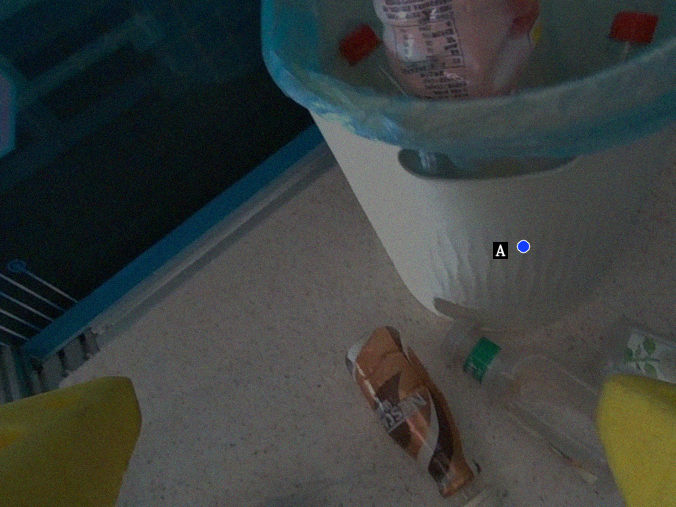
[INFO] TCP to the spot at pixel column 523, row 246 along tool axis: 190 mm
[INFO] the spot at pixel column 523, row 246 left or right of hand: right
